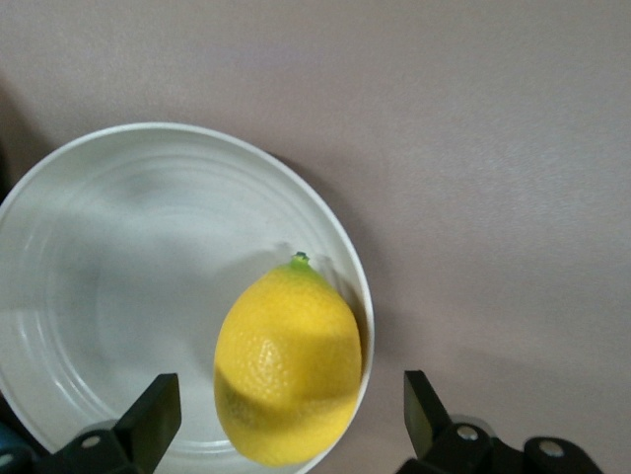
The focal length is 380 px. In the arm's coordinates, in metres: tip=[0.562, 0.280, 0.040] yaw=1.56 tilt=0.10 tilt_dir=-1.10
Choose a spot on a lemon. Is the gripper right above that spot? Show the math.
Lemon: pixel (289, 373)
Going straight down, the gripper lands at: (292, 377)
Offset right in the picture ≈ 0.002 m
Offset up in the picture ≈ 0.011 m
Picture right, in the arm's axes = (cos(yaw), sin(yaw)) = (cos(1.56), sin(1.56)) = (0.011, 1.000)
Picture up, in the arm's axes = (-sin(yaw), cos(yaw)) = (-1.000, 0.011)
Move = offset right × picture right + offset up × picture up = 0.002 × (0.011, 1.000) + 0.011 × (-1.000, 0.011) = (-0.011, 0.002) m
Target = tip + move = (0.562, 0.280) + (-0.011, 0.002) = (0.551, 0.282) m
Distance to move = √((-0.011)² + 0.002²) = 0.011 m
Lined up (within 0.02 m)? 0.011 < 0.02, so yes
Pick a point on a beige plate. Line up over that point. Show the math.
Beige plate: pixel (108, 197)
Going straight down, the gripper lands at: (292, 377)
Offset right in the picture ≈ -0.097 m
Offset up in the picture ≈ 0.075 m
Picture right, in the arm's axes = (cos(yaw), sin(yaw)) = (cos(1.56), sin(1.56)) = (0.011, 1.000)
Picture up, in the arm's axes = (-sin(yaw), cos(yaw)) = (-1.000, 0.011)
Move = offset right × picture right + offset up × picture up = -0.097 × (0.011, 1.000) + 0.075 × (-1.000, 0.011) = (-0.076, -0.096) m
Target = tip + move = (0.562, 0.280) + (-0.076, -0.096) = (0.486, 0.184) m
Distance to move = √((-0.076)² + (-0.096)²) = 0.122 m
Lined up already (within 0.02 m)? 0.122 ≥ 0.02, so no
